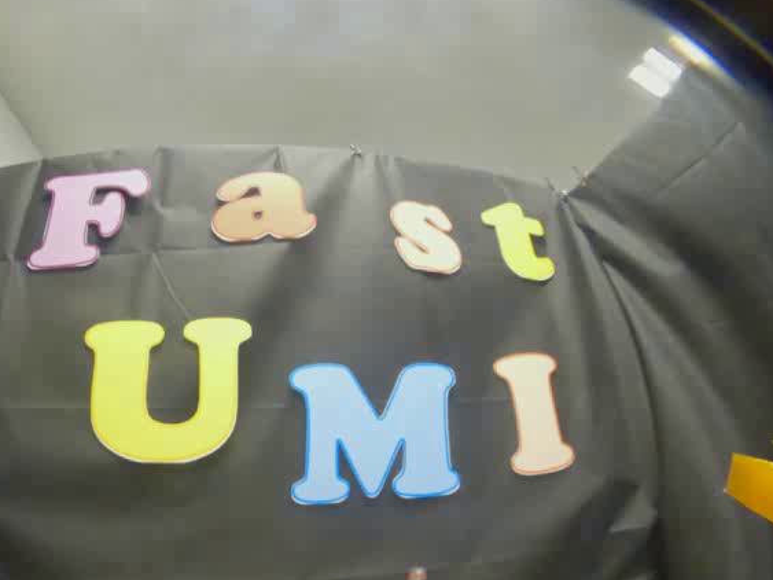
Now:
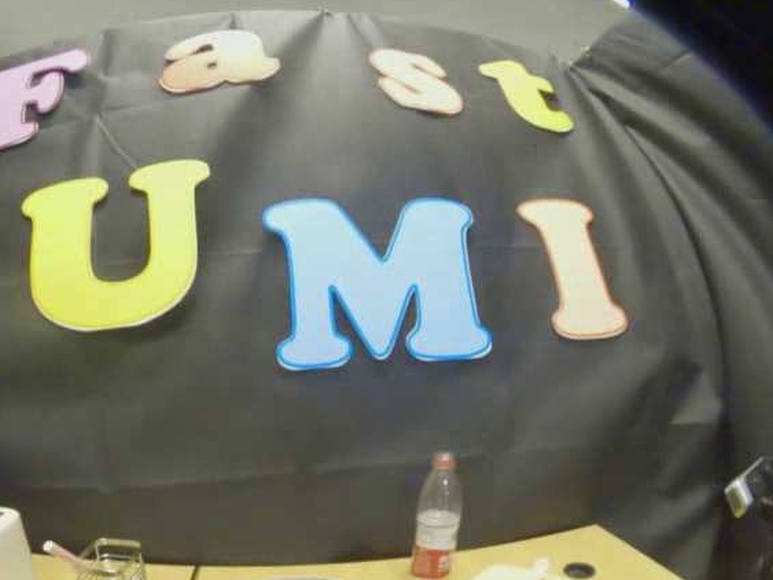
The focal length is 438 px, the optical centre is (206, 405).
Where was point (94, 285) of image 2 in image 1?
[148, 423]
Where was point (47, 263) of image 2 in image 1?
[107, 396]
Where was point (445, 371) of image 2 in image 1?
[422, 505]
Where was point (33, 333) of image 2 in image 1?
[88, 453]
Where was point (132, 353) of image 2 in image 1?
[173, 480]
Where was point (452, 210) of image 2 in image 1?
[439, 374]
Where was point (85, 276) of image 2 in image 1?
[141, 414]
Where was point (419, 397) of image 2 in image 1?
[400, 525]
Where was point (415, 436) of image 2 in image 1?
[395, 554]
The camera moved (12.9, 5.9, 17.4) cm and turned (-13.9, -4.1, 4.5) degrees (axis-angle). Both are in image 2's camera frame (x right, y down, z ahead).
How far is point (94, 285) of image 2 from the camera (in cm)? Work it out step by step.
Match in image 1: (148, 423)
Lens distortion: too large to triangulate
Estimated depth ≈ 70.4 cm
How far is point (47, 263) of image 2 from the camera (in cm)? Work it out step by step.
Match in image 1: (107, 396)
Lens distortion: too large to triangulate
Estimated depth ≈ 70.7 cm
